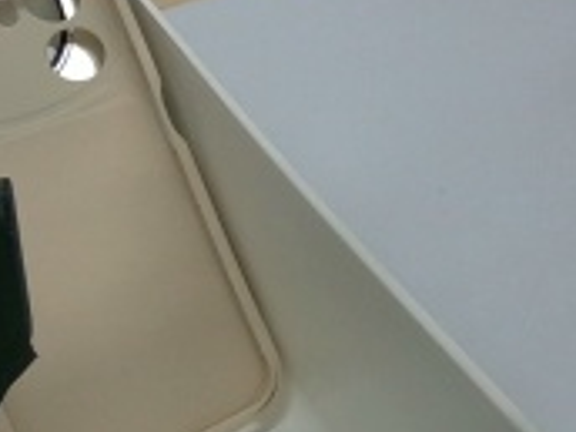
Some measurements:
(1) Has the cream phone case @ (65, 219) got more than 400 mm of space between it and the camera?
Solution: nope
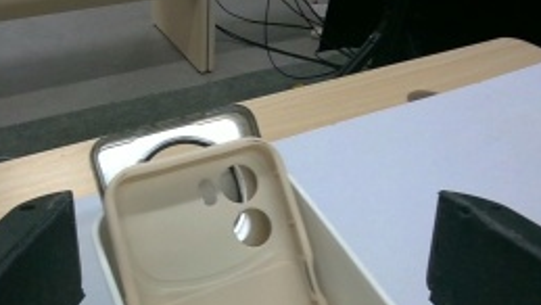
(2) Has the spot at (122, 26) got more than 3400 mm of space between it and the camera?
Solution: nope
